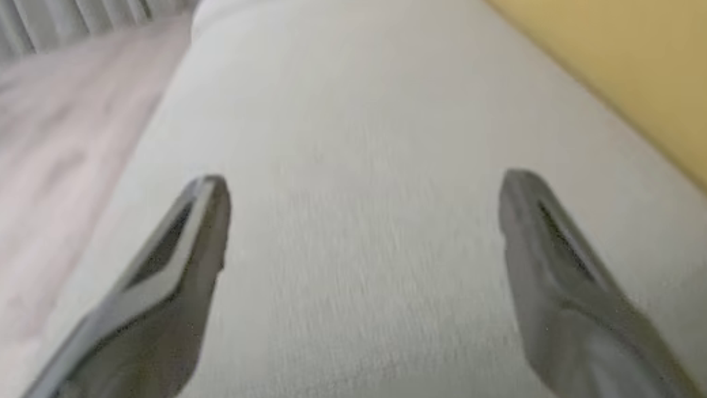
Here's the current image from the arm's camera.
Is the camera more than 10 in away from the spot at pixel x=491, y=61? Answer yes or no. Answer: Yes.
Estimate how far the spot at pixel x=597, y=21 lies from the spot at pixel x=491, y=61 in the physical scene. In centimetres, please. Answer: Taking depth into account, the spot at pixel x=491, y=61 and the spot at pixel x=597, y=21 are 12.6 cm apart.
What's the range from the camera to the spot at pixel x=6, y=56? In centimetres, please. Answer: The distance between the lens and the spot at pixel x=6, y=56 is 352.4 cm.
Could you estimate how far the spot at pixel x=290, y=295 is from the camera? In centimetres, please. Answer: From the viewpoint of this photo, the spot at pixel x=290, y=295 is 48.8 cm away.
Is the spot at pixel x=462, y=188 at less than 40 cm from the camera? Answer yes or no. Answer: No.
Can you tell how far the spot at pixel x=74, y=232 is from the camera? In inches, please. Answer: The estimated depth of the spot at pixel x=74, y=232 from the camera is 59.4 in.
